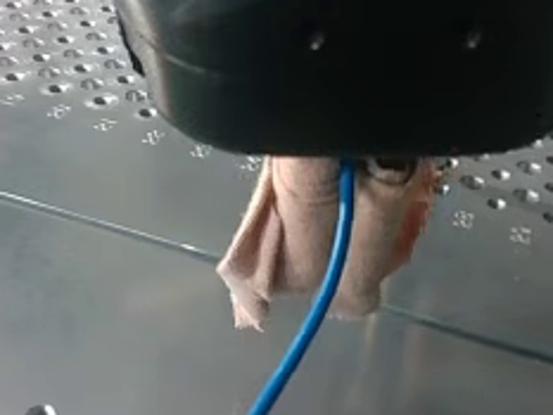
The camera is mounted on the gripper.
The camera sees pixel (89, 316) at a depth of 203 mm.
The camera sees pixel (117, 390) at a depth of 184 mm.
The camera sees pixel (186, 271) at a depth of 221 mm.
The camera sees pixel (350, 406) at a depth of 186 mm.
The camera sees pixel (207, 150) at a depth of 276 mm.
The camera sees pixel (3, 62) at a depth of 317 mm.
